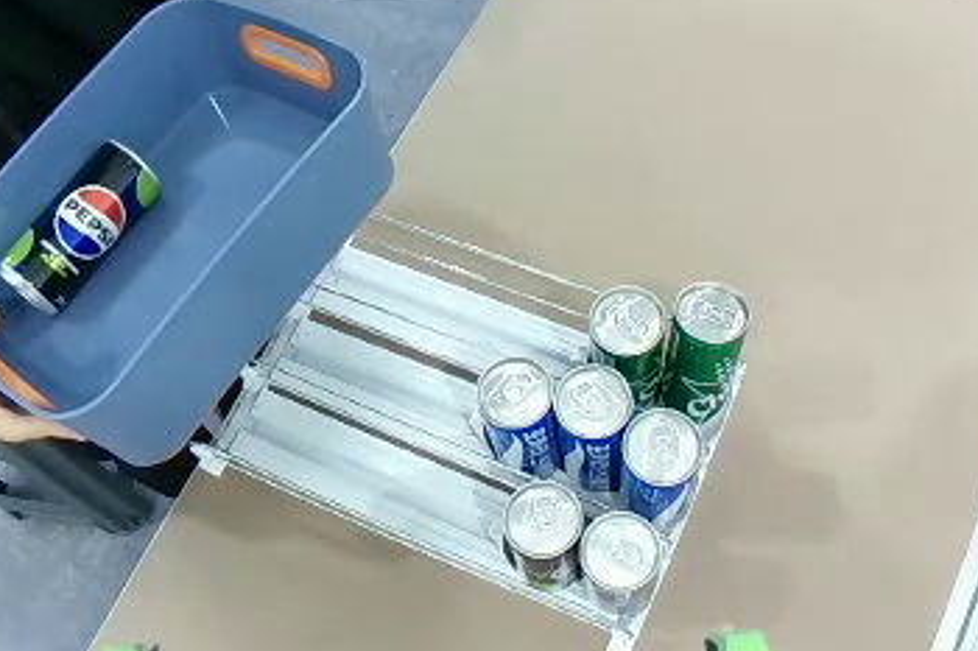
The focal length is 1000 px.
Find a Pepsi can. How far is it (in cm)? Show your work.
Position in the image: (113, 191)
Edges: (22, 294), (139, 158)
Span in pixels = √((139 - 22)² + (294 - 158)²) = 179 px
Physical span ≈ 11.8 cm
Distance = focal length · physical span / span in pixels = 1000 · 11.8 / 179 = 65.9 cm
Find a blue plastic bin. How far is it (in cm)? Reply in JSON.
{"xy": [255, 129], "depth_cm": 69.3}
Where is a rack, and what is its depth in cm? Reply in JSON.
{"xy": [356, 409], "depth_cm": 82.0}
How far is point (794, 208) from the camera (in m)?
0.838
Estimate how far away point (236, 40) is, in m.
0.665
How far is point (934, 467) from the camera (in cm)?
72.7
